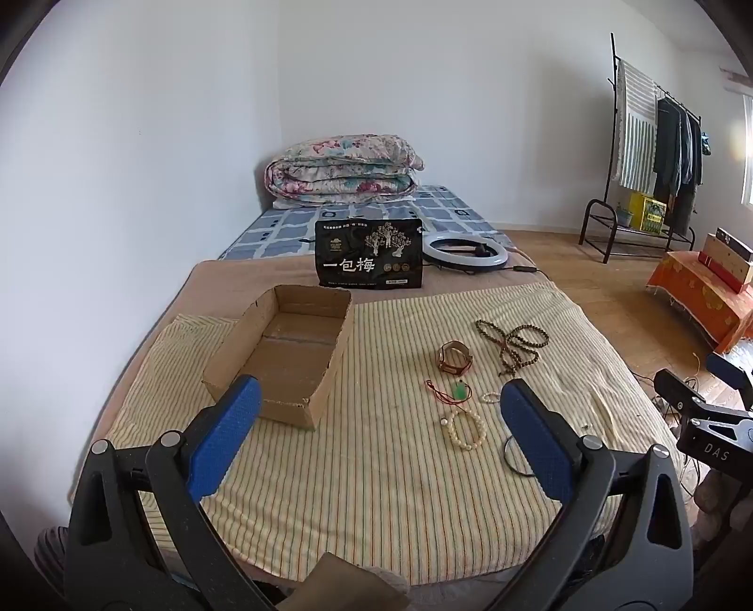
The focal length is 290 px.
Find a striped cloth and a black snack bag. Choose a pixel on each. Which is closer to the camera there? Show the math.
Striped cloth: pixel (375, 489), depth ≈ 27.8 cm
Black snack bag: pixel (359, 253), depth ≈ 62.5 cm
Comparison: 27.8 < 62.5
Answer: striped cloth
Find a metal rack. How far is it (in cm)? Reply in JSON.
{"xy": [615, 228], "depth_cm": 137.1}
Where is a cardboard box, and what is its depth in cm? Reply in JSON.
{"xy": [288, 340], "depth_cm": 48.8}
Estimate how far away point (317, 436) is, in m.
0.338
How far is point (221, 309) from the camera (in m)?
0.576
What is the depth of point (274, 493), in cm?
26.5
